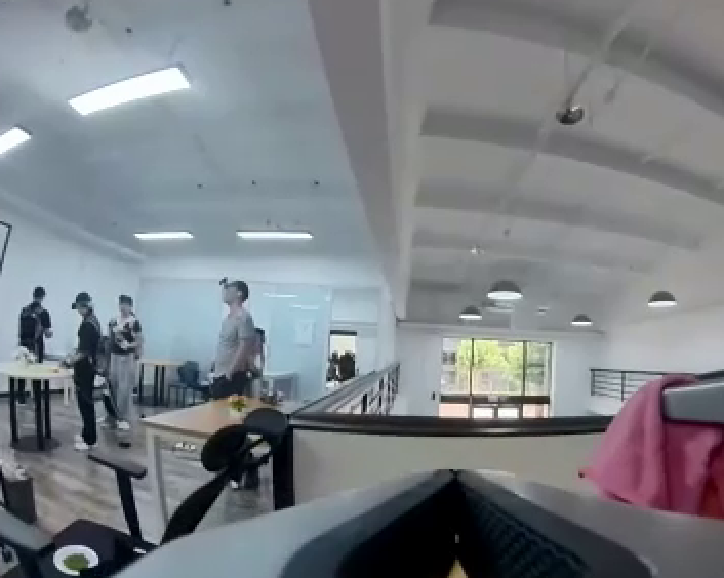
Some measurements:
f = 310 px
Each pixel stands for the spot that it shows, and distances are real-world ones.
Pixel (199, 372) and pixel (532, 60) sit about 6.61 m from each other.
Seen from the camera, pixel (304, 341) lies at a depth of 5.78 m.
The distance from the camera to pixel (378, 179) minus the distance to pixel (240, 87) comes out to -1.32 m.
